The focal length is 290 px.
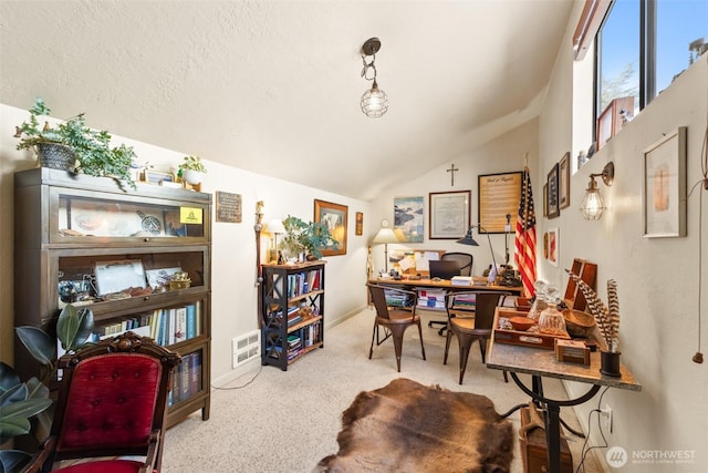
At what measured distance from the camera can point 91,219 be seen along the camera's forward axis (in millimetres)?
1700

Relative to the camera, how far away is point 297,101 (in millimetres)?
2268

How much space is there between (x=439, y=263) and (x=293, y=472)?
2908 millimetres

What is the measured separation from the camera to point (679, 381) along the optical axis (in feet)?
3.14

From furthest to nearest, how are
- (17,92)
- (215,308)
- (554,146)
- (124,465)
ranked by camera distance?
(554,146)
(215,308)
(17,92)
(124,465)

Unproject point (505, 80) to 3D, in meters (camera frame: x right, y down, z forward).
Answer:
(1.54, -1.59, 2.96)

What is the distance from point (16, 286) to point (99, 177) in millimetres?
677

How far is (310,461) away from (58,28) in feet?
8.25

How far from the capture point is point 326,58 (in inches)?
78.7

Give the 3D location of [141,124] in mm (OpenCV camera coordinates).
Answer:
(-1379, -723, 1879)

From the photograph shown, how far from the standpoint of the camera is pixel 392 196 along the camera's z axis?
5.41m

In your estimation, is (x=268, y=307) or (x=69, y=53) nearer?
(x=69, y=53)

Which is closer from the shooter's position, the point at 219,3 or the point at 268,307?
the point at 219,3

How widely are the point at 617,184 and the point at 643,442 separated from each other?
1.15 metres

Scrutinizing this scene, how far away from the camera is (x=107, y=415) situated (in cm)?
132

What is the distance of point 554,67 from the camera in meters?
2.96

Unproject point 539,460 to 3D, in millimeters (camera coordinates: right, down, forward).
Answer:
(963, 1162, 1509)

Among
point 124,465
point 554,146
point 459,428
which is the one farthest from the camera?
point 554,146

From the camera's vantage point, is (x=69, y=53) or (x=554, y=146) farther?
(x=554, y=146)

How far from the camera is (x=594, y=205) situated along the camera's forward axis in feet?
5.39

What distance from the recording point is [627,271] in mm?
1347

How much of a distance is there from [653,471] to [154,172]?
2947mm

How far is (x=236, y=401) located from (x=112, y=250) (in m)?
1.49
